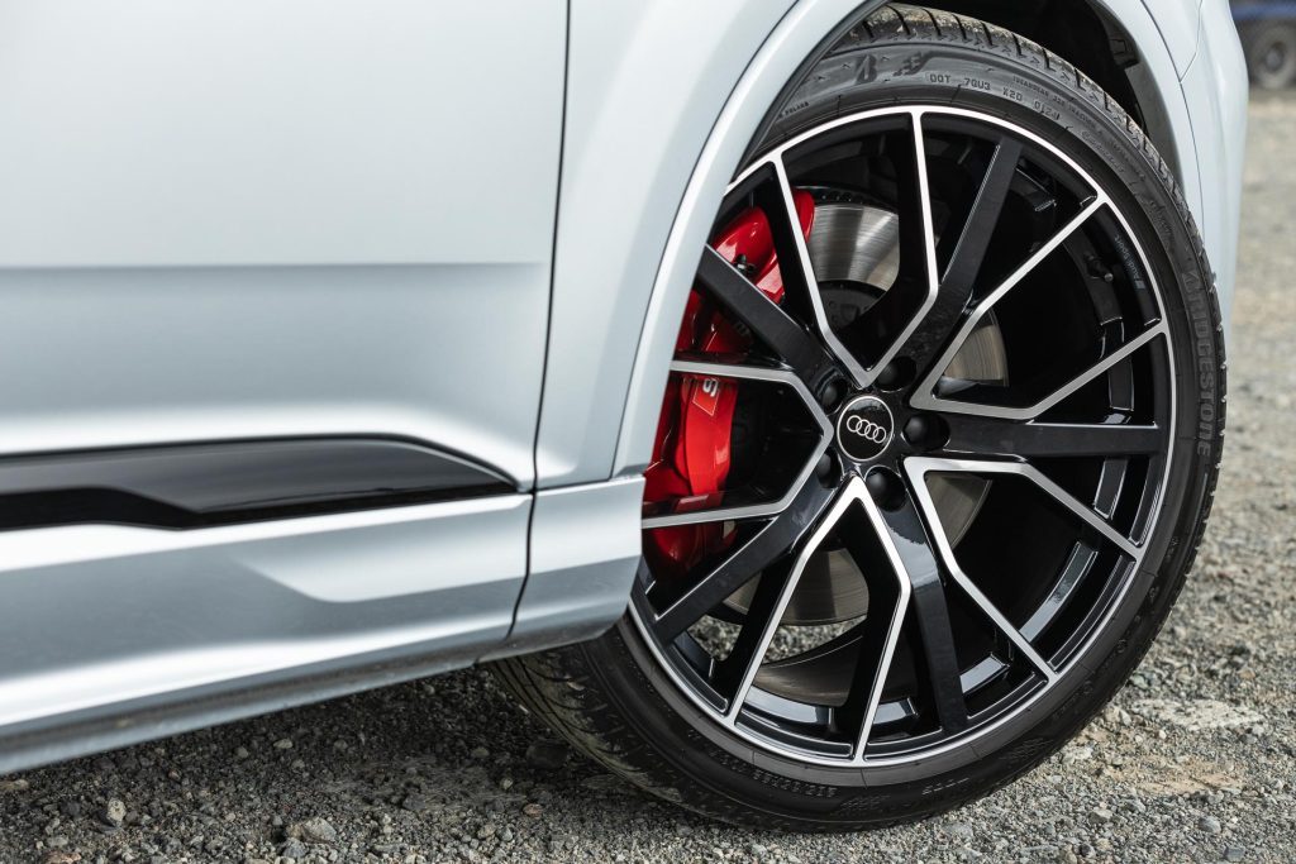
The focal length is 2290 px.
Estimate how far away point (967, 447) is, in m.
2.054
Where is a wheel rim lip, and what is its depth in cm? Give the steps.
Location: (939, 404)
Edges: (867, 767), (1018, 124)
Apparent size = √((1018 − 867)² + (767 − 124)²) = 660 px
Physical size ≈ 58.9 cm
Distance from the camera = focal length × physical size ÷ apparent size = 2290 × 58.9 ÷ 660 = 204.4 cm
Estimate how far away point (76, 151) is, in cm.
157.2
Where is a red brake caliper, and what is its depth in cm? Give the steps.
Location: (709, 400)
Edges: (662, 574), (758, 209)
Apparent size = √((758 − 662)² + (574 − 209)²) = 377 px
Physical size ≈ 33.7 cm
Distance from the camera = focal length × physical size ÷ apparent size = 2290 × 33.7 ÷ 377 = 204.7 cm
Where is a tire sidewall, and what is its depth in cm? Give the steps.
Location: (1168, 533)
Edges: (857, 817), (1096, 92)
Apparent size = √((1096 − 857)² + (817 − 92)²) = 763 px
Physical size ≈ 68.6 cm
Distance from the camera = focal length × physical size ÷ apparent size = 2290 × 68.6 ÷ 763 = 205.9 cm
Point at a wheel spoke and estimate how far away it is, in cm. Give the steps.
Location: (911, 275)
Edges: (870, 383), (919, 111)
Apparent size = √((919 − 870)² + (383 − 111)²) = 276 px
Physical size ≈ 24.2 cm
Distance from the camera = focal length × physical size ÷ apparent size = 2290 × 24.2 ÷ 276 = 200.8 cm
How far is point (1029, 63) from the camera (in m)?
2.008
